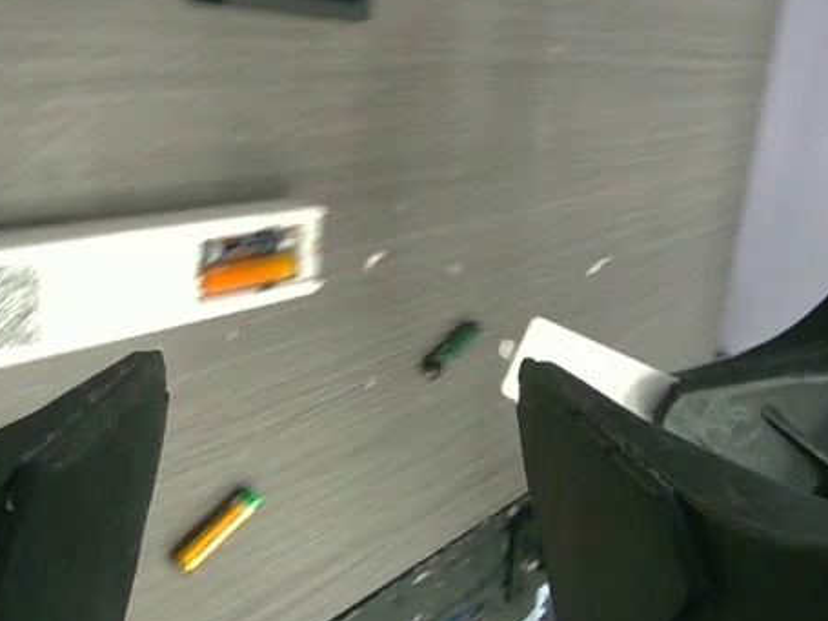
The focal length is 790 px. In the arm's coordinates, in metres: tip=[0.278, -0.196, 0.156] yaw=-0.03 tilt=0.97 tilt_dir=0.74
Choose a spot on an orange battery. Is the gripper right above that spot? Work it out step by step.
Orange battery: pixel (248, 275)
Where the gripper would land: (42, 260)
Gap right in the image ≈ 0.077 m
Gap up in the image ≈ -0.021 m
Image right, in the arm's axes = (cos(yaw), sin(yaw)) = (cos(-0.03), sin(-0.03)) = (1.000, -0.030)
Image up, in the arm's axes = (-sin(yaw), cos(yaw)) = (0.030, 1.000)
Move = gap right × image right + gap up × image up = 0.077 × (1.000, -0.030) + (-0.021) × (0.030, 1.000) = (0.076, -0.023) m
Target = tip + move = (0.278, -0.196) + (0.076, -0.023) = (0.354, -0.219) m
Length of the move = √(0.076² + (-0.023)²) = 0.079 m
Lined up (within 0.02 m)? 0.079 ≥ 0.02, so no
